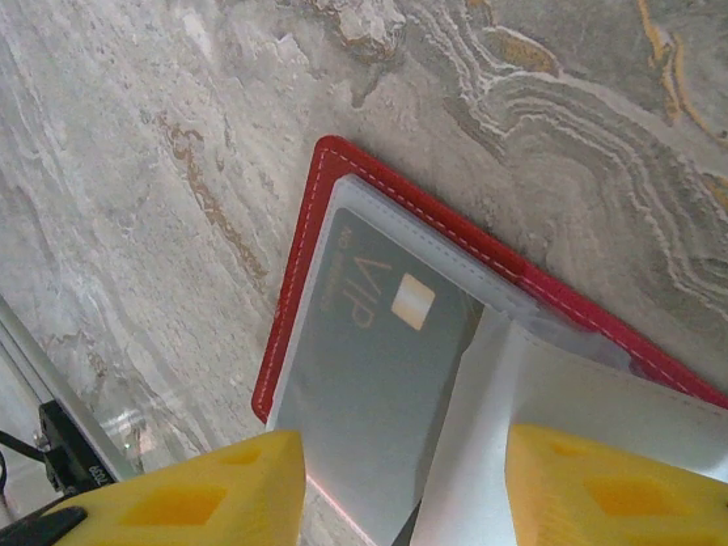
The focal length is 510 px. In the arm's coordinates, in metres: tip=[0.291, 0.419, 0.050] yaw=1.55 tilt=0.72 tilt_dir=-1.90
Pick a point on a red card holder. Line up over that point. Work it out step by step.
Red card holder: at (338, 159)
Going straight down, the gripper lands at: (451, 416)
Error right in the image ≈ -0.042 m
Error up in the image ≈ 0.050 m
Image right, in the arm's axes = (cos(yaw), sin(yaw)) = (cos(1.55), sin(1.55)) = (0.021, 1.000)
Image up, in the arm's axes = (-sin(yaw), cos(yaw)) = (-1.000, 0.021)
Move = error right × image right + error up × image up = -0.042 × (0.021, 1.000) + 0.050 × (-1.000, 0.021) = (-0.051, -0.041) m
Target = tip + move = (0.291, 0.419) + (-0.051, -0.041) = (0.240, 0.378) m
Length of the move = √((-0.051)² + (-0.041)²) = 0.065 m
Lined up before moving (within 0.02 m)? 0.065 ≥ 0.02, so no
